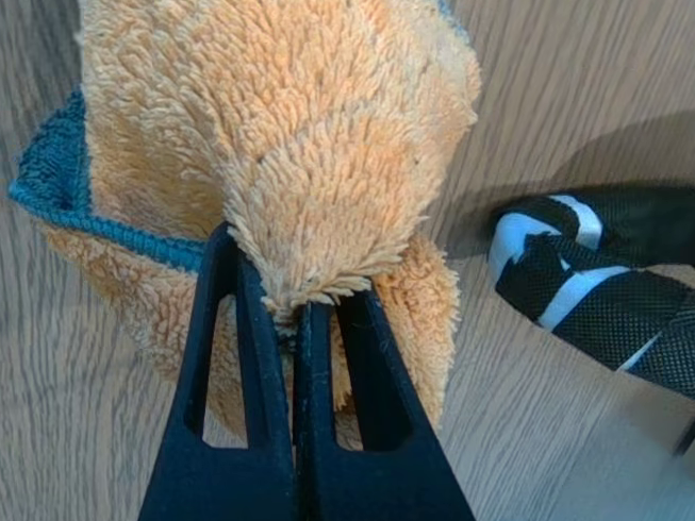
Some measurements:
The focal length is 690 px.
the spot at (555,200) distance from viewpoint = 29.7cm
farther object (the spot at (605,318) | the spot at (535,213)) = the spot at (535,213)
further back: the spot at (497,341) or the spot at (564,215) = the spot at (497,341)
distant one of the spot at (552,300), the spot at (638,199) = the spot at (638,199)
